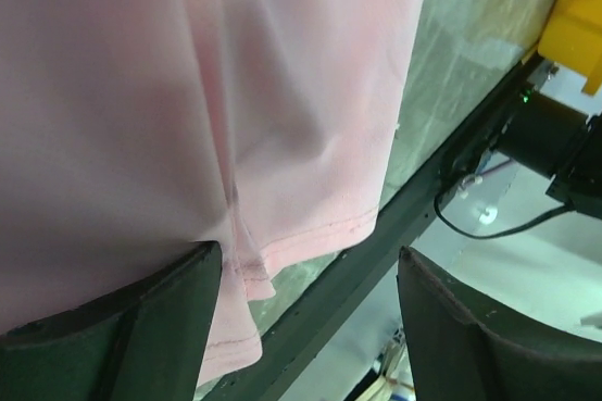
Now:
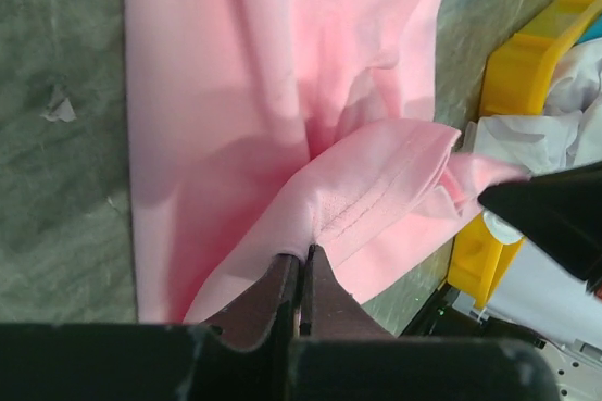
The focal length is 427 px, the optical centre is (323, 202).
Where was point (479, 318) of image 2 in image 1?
[588, 111]
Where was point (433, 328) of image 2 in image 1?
[507, 124]
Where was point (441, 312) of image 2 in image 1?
[525, 98]
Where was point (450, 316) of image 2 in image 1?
[535, 108]
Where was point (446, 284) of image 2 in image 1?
[535, 55]
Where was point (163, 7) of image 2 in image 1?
out of view
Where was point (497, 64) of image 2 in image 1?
out of view
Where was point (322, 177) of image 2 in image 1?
out of view
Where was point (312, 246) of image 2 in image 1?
moved
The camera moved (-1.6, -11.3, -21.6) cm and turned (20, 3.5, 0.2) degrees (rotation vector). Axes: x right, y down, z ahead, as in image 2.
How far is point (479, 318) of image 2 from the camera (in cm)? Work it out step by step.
Match in image 1: (588, 111)
Lens distortion: small
Corrected for the turn = (588, 111) rotated by (-20, -3.5, -0.2) degrees = (550, 262)
Shift in x = 550 - 479 = 71 px
Pixels from centre = 550 - 323 = 227 px
Depth = (focal length * move right - pixels from centre * move ahead) / shift = (427 * (-1.6) - 227 * (-21.6)) / 71 = (-683.2 - (-4903.2)) / 71 = 4220 / 71 = 59.4 cm
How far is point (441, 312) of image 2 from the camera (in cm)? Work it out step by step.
Match in image 1: (525, 98)
Lens distortion: small
Corrected for the turn = (525, 98) rotated by (-20, -3.5, -0.2) degrees = (490, 249)
Shift in y = 249 - 312 = -63 px
Pixels from centre = 249 - 202 = 47 px
Depth = (focal length * move down - pixels from centre * move ahead) / shift = (427 * (-11.3) - 47 * (-21.6)) / (-63) = (-4825.1 - (-1015.2)) / (-63) = -3809.9 / (-63) = 60.5 cm
